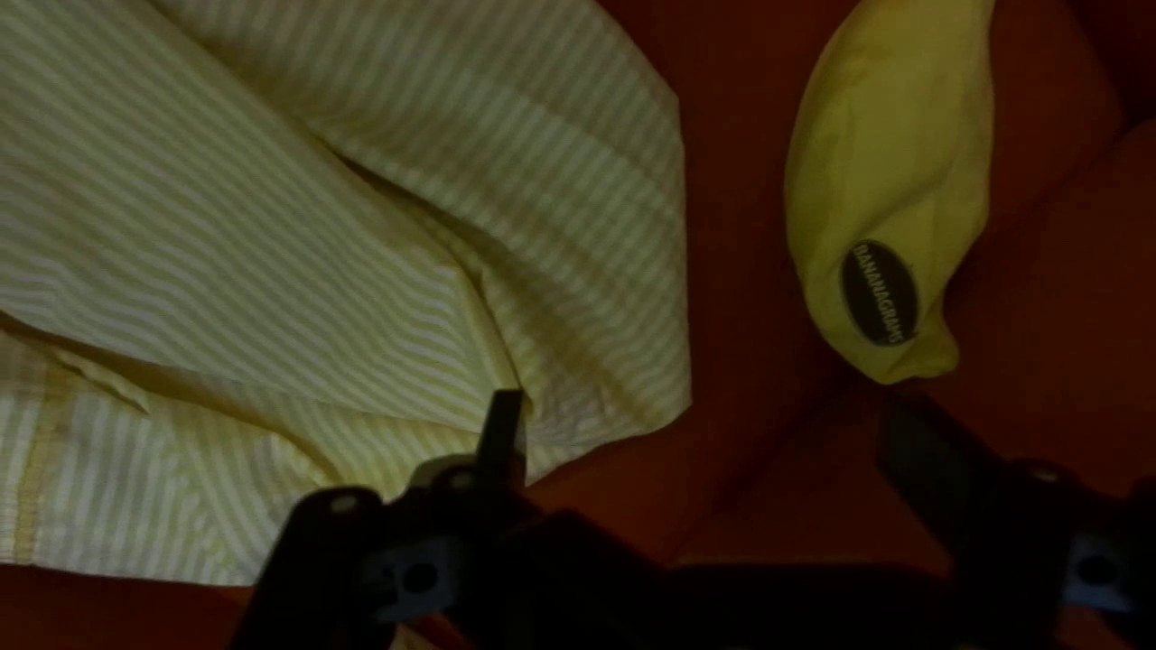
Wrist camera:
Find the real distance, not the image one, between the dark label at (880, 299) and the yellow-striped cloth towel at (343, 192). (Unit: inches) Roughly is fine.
Approximately 9 in.
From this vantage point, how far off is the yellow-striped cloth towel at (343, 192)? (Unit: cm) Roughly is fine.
The camera is 25 cm from the yellow-striped cloth towel at (343, 192).
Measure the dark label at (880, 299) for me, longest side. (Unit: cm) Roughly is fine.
5 cm, roughly.
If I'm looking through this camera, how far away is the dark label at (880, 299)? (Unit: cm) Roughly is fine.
About 30 cm.
